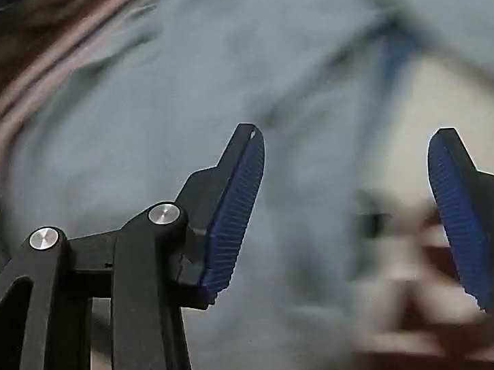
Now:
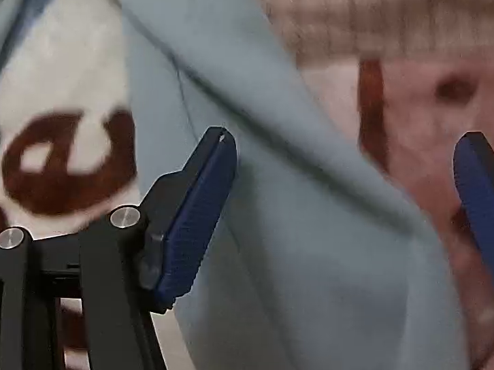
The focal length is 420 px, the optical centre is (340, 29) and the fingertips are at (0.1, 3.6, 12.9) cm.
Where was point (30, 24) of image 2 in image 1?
[394, 103]
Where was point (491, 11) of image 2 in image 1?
out of view
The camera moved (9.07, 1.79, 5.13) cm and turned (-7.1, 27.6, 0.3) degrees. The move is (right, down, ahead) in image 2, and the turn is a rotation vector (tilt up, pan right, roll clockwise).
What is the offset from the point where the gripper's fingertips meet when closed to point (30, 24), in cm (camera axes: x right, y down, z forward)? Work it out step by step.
Same point in image 1: (394, 103)
Lens distortion: too large to triangulate
Depth ≈ 20.2 cm
Right of the camera ≈ -18.6 cm
Down from the camera ≈ -0.3 cm
From the fingertips = (right, down, depth) - fingertips = (-18.6, -0.3, 20.2) - (0.1, 3.6, 12.9) = (-18.7, -3.9, 7.3) cm
Between the fingers? no
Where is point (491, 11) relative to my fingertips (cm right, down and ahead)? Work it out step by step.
Same point in image 1: out of view, so can't triangulate
Depth ≈ 18.0 cm
Right of the camera ≈ 6.8 cm
Down from the camera ≈ -0.8 cm
From the fingertips = (right, down, depth) - fingertips = (6.8, -0.8, 18.0) - (0.1, 3.6, 12.9) = (6.7, -4.4, 5.1) cm
Between the fingers? no
